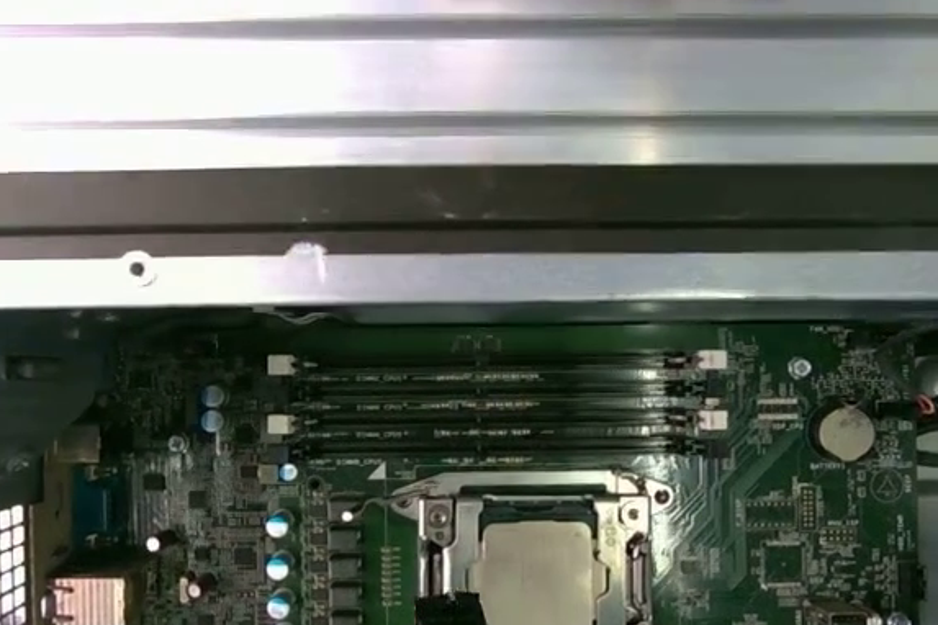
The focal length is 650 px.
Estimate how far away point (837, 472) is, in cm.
23.7
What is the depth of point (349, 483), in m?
0.24
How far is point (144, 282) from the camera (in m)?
0.09
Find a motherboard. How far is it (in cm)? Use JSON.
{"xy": [678, 504], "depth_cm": 23.6}
